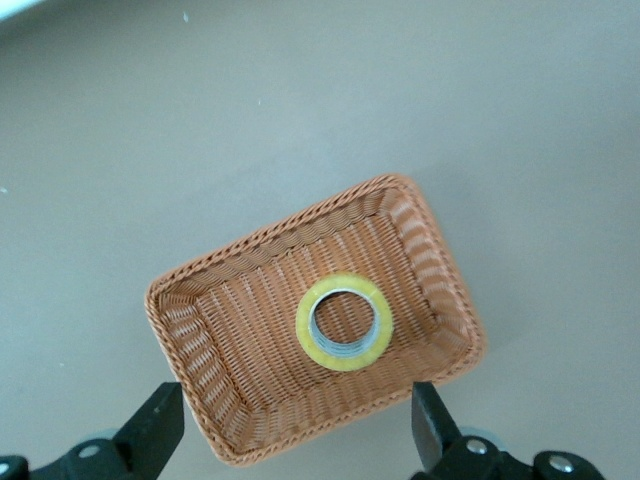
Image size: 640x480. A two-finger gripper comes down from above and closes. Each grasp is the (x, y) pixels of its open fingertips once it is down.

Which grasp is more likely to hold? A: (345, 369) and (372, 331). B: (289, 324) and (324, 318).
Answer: B

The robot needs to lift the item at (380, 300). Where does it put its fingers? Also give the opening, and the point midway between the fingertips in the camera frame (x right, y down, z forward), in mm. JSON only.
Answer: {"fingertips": [[290, 320], [324, 318]], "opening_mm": 42, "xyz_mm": [-19, 91, 469]}

